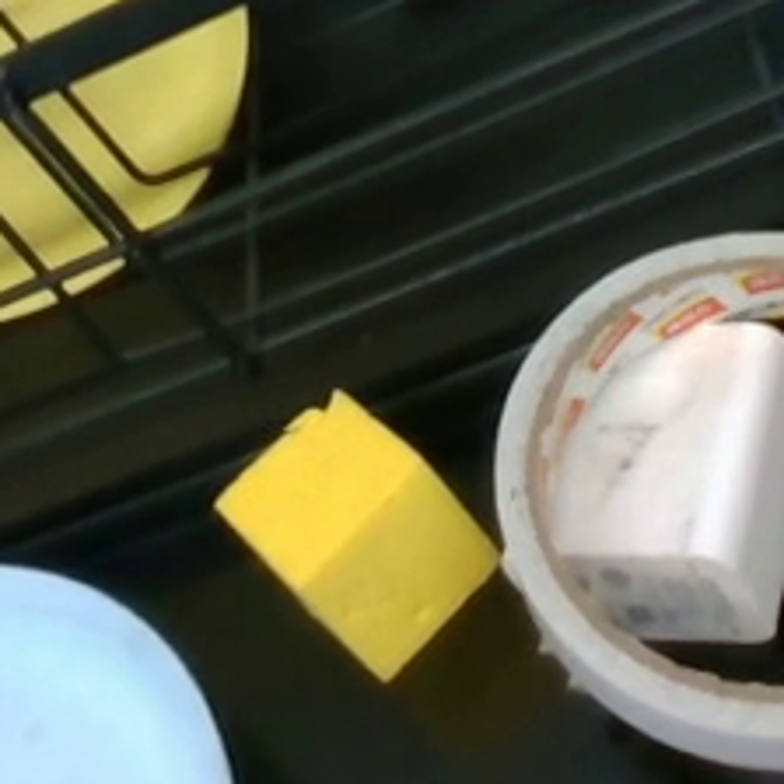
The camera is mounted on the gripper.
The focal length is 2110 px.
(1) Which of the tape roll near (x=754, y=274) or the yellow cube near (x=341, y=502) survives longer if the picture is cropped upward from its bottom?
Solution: the tape roll
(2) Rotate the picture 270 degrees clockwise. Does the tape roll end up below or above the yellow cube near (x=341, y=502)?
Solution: above
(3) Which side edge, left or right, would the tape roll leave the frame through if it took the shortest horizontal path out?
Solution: right
